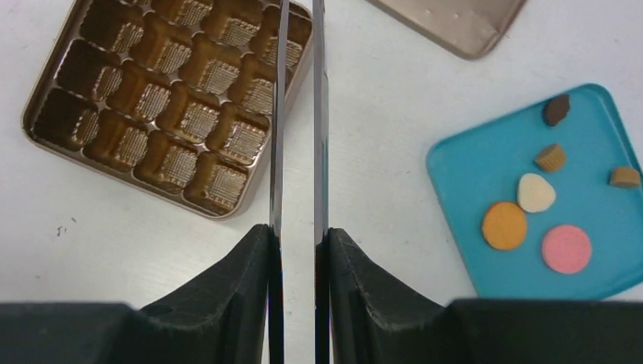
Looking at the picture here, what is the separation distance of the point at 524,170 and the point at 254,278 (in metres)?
0.347

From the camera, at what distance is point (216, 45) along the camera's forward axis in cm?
34.9

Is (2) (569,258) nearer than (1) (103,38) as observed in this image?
No

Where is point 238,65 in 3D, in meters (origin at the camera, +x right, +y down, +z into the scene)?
(-0.073, -0.104, 0.353)

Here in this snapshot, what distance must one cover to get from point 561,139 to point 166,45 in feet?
1.226

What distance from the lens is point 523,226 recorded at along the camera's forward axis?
1.201 ft

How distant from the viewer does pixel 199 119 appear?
0.353 metres

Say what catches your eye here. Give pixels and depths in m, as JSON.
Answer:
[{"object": "teal plate", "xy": [470, 267], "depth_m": 0.369}, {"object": "gridded tin", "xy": [170, 82], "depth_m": 0.348}, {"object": "cookies", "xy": [537, 193], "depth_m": 0.358}]

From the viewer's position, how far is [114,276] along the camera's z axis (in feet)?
1.143

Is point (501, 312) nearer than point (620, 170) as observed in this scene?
Yes

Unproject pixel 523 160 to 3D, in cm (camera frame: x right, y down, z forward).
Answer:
(18.7, -2.0, 37.8)

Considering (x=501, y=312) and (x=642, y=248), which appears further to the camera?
(x=642, y=248)

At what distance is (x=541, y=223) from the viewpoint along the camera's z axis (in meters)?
0.376

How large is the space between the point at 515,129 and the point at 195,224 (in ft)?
1.010

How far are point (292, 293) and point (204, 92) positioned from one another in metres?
0.195

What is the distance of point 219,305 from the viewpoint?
74mm

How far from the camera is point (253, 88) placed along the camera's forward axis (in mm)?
356

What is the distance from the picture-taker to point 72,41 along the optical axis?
30.6 centimetres
